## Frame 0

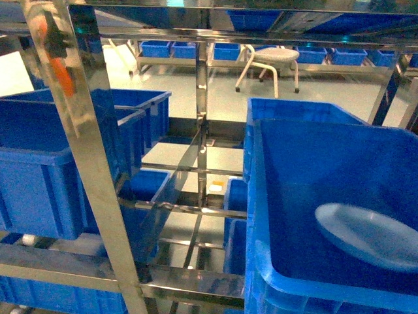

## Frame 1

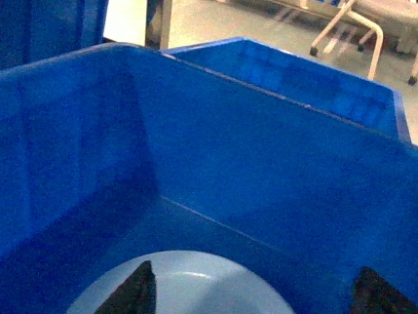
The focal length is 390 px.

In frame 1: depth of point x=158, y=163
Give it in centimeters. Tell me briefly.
It's 45.1 cm away.
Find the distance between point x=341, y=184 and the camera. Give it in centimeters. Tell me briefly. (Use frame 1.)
Depth: 36.9 cm.
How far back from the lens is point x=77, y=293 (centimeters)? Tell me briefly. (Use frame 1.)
Roughly 33.0 cm.
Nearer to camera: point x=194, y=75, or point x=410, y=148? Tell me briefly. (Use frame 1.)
It's point x=410, y=148.
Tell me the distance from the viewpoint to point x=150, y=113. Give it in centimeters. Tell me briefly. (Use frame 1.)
It's 42.5 cm away.
